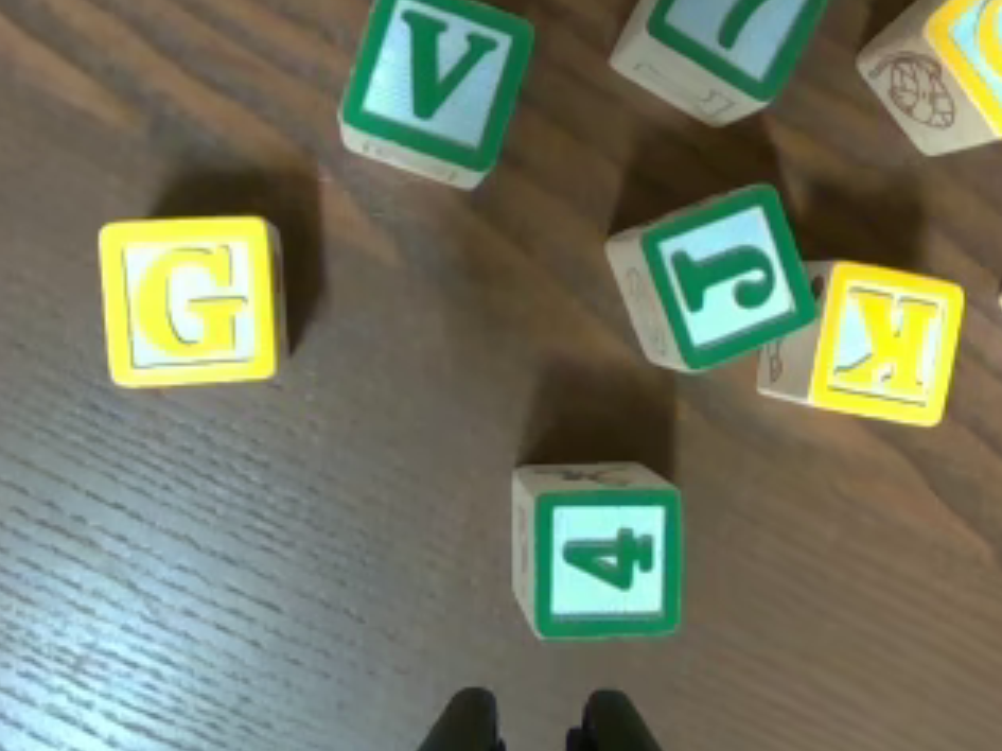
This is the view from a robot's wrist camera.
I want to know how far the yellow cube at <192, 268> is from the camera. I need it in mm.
Approximately 189 millimeters
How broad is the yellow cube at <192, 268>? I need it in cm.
Approximately 3.1 centimeters
